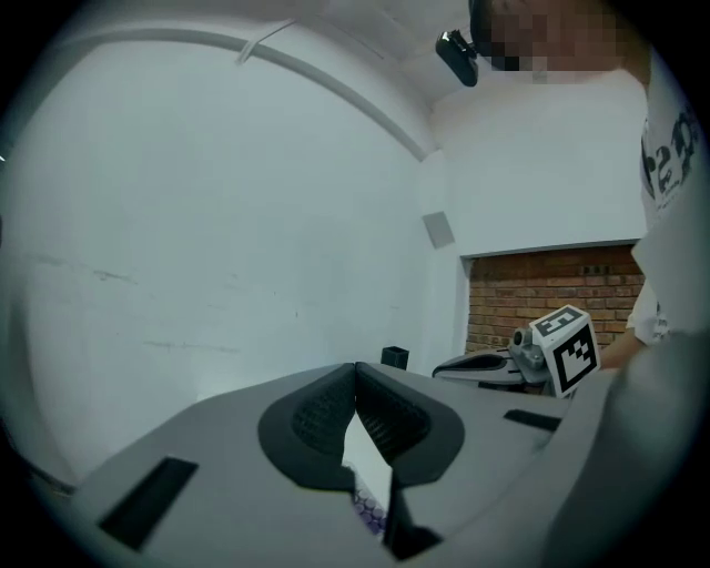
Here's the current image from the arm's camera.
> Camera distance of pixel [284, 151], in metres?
0.507 metres.
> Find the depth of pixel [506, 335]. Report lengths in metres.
0.834 metres.
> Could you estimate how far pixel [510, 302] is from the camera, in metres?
0.849 metres.
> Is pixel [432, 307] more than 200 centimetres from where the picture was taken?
No.
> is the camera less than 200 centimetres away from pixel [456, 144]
Yes.
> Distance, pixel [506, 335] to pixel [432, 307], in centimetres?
53.4 centimetres.
